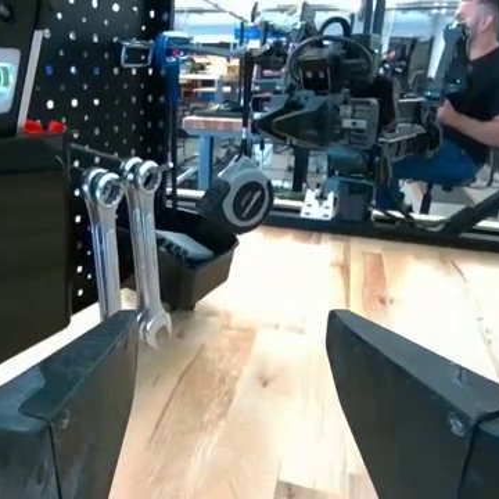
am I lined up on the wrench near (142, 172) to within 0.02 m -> No.
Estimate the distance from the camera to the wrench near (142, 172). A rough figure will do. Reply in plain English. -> Close to 0.30 m.
